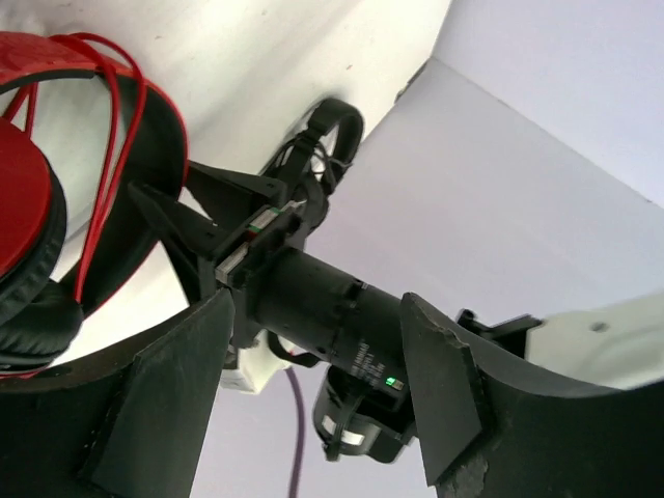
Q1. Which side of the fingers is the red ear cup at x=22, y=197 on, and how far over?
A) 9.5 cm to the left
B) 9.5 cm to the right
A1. A

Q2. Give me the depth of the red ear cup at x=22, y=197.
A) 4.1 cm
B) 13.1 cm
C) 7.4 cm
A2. B

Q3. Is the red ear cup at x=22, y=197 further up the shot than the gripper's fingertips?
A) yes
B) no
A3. A

